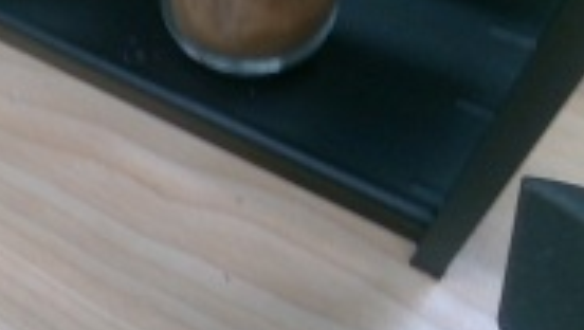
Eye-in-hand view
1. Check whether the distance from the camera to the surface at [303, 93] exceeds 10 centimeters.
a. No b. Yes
b
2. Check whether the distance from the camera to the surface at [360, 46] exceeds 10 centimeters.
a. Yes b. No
a
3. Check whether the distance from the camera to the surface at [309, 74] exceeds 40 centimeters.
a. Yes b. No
b
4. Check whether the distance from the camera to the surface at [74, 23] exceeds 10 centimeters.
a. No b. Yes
b
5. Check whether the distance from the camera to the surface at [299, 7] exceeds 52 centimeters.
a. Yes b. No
b
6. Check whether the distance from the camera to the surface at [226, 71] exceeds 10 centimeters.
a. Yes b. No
a
